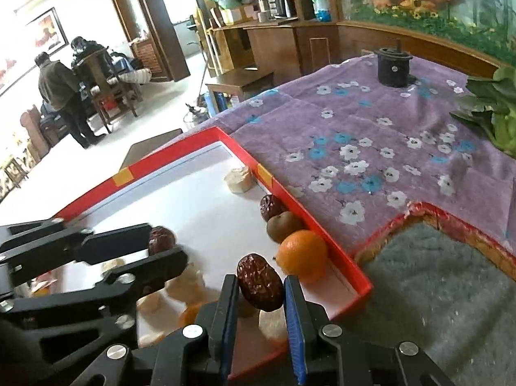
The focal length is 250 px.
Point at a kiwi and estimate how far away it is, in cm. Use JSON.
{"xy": [286, 222], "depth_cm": 18.0}
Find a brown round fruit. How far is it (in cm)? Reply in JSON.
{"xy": [261, 285], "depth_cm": 11.5}
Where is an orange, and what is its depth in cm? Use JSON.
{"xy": [302, 256], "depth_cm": 15.1}
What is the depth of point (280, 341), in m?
0.124
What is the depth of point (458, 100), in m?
0.296
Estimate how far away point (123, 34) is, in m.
3.095
